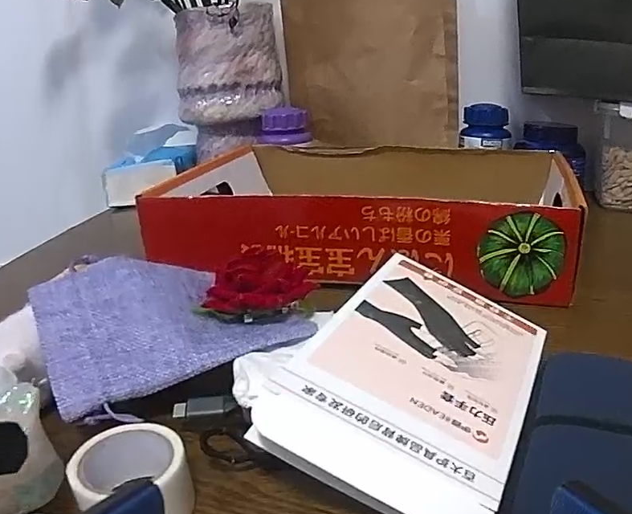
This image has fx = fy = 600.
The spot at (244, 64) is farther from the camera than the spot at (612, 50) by 14 cm.
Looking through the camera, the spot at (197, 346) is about 28 cm away.
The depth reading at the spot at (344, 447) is 20 cm.
